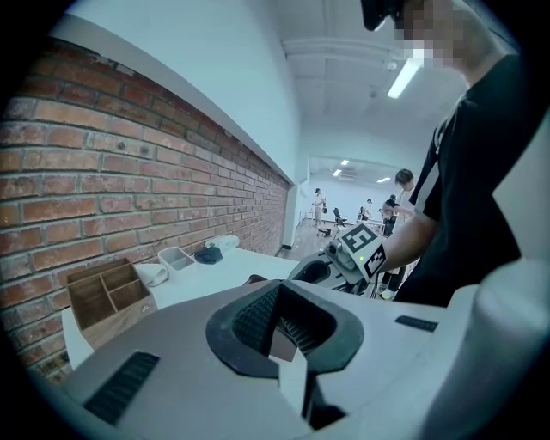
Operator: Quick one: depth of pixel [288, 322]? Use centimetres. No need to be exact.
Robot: 9 centimetres
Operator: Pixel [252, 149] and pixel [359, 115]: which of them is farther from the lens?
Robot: Pixel [359, 115]
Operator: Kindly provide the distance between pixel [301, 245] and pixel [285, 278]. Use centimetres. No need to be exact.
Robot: 259 centimetres
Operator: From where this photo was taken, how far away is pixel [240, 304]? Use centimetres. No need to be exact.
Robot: 7 centimetres
